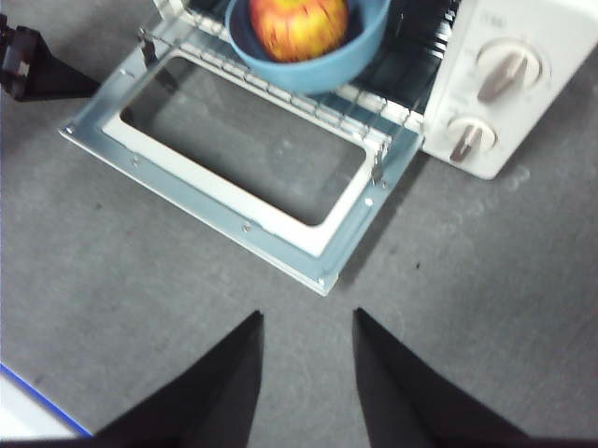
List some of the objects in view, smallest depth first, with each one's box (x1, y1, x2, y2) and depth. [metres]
- blue bowl: [225, 0, 391, 94]; 0.285 m
- red yellow apple: [249, 0, 349, 63]; 0.292 m
- white toaster oven: [61, 0, 598, 295]; 0.404 m

